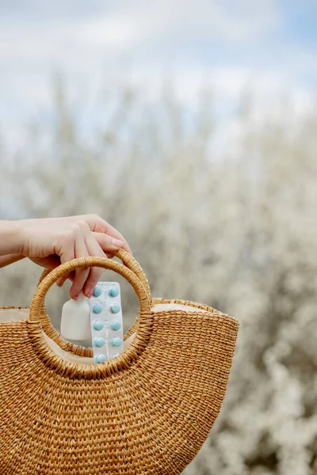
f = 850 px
What distance is the bag handle at 110,363 from the camera at?
A) 152.9 centimeters
B) 236.4 centimeters
C) 98.9 centimeters
Answer:
C) 98.9 centimeters
how long is the blister pack of pills at 106,321
A) 9.7 centimeters
B) 2.2 centimeters
C) 1.1 centimeters
D) 4.7 centimeters
Answer:
A) 9.7 centimeters
how wide the bag handle at 110,363 is?
A) 14.2 centimeters
B) 20.3 centimeters
Answer:
A) 14.2 centimeters
More than 2 centimeters wide: is that true of the blister pack of pills at 106,321?
A) Yes
B) No
Answer:
A) Yes
